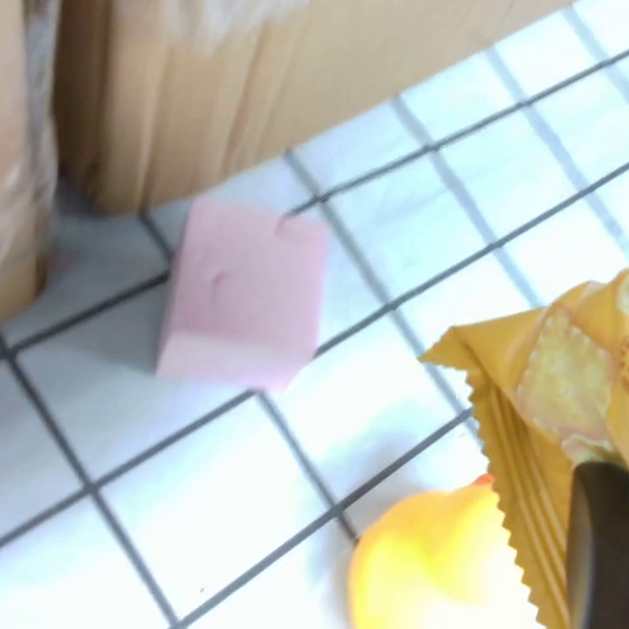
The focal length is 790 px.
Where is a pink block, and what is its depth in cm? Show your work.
Pixel: (245, 295)
Edges: (170, 283), (320, 308)
Apparent size = √((320 − 170)² + (308 − 283)²) = 152 px
True size ≈ 3.7 cm
Depth = focal length × true size / apparent size = 790 × 3.7 / 152 = 19.2 cm
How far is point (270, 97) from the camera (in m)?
0.216
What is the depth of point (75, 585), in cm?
19.3
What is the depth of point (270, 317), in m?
0.195
